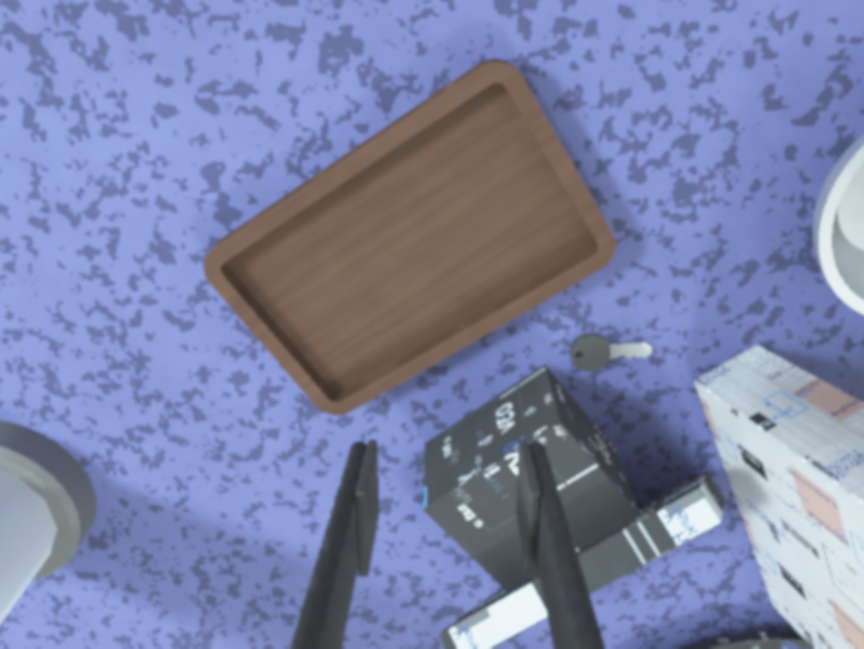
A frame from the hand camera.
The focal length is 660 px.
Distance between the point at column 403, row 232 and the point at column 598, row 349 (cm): 10.4
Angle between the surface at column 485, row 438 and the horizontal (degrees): 90
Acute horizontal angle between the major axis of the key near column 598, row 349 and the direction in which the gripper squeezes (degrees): 3
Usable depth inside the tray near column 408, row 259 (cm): 0.9
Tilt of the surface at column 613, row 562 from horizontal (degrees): 41
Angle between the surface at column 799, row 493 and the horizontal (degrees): 75
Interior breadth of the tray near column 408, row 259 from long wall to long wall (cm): 8.0
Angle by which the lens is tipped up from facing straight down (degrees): 26
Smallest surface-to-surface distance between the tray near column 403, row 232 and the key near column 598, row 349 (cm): 3.1
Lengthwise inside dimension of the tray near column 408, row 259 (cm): 13.6
